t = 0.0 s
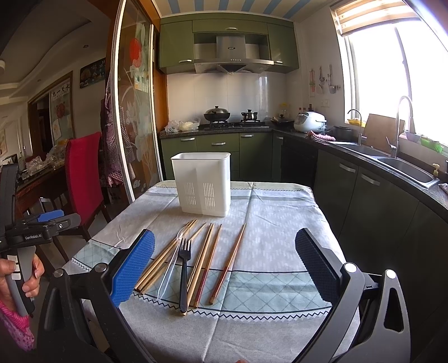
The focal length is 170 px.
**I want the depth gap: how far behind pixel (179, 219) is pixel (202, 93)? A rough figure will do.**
1.68 m

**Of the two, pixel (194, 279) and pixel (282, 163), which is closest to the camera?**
pixel (194, 279)

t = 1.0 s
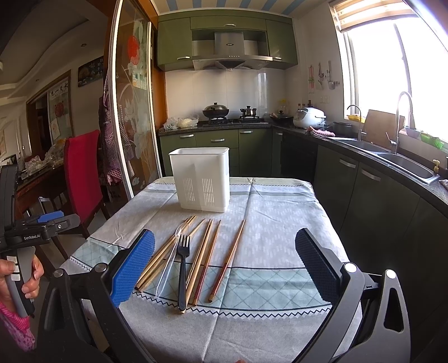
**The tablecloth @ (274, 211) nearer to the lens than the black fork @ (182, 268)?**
no

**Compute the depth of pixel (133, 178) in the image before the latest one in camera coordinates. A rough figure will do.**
1.13 m

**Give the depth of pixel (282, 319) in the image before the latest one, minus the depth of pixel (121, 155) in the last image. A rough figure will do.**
-0.76 m

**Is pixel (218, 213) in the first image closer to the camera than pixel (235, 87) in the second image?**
yes

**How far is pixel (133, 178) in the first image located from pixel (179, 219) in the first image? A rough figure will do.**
0.88 m

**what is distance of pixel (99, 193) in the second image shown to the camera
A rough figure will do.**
1.16 m

